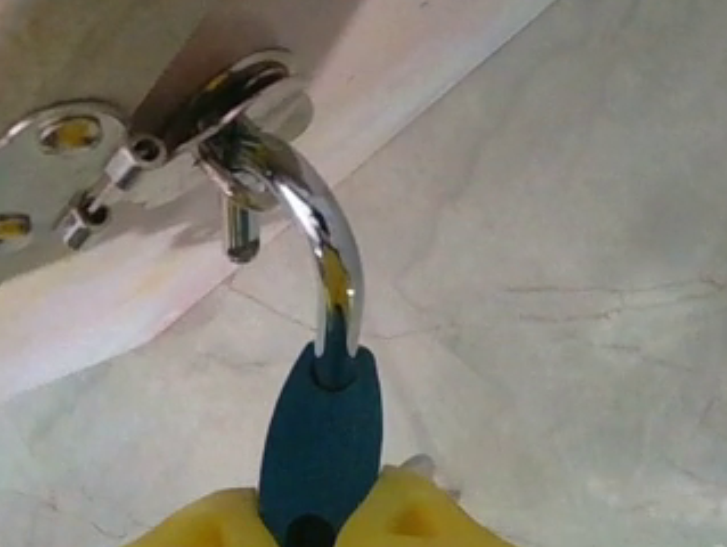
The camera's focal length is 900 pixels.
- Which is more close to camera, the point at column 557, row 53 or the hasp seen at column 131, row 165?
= hasp seen at column 131, row 165
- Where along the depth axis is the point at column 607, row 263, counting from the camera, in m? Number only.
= 0.126
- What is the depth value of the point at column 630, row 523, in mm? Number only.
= 135
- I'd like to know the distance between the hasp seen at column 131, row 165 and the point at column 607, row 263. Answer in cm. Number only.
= 7.1
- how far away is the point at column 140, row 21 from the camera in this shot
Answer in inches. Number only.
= 2.5
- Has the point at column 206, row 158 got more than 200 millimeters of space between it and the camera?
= No.
